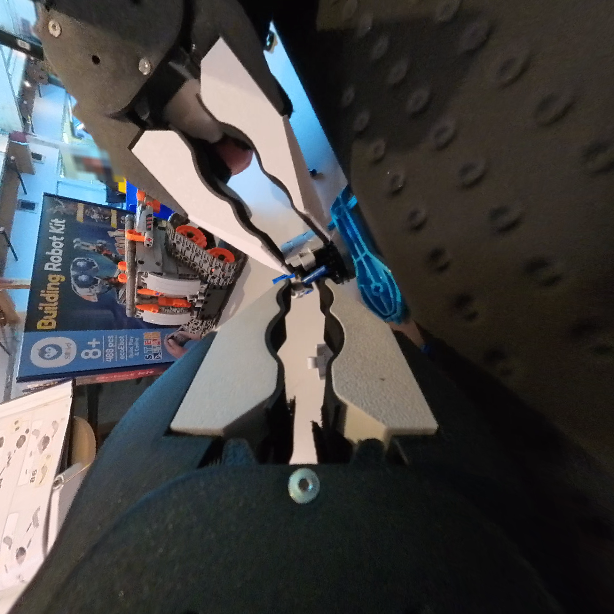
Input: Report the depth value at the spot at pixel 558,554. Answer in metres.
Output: 0.078 m.
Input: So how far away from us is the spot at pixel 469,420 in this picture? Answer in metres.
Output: 0.065 m.
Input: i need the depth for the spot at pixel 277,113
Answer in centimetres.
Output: 12.1 cm.
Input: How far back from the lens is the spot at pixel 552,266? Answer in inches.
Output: 3.1 in.
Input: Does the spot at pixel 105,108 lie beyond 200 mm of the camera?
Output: No.
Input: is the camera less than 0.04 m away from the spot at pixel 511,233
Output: No.
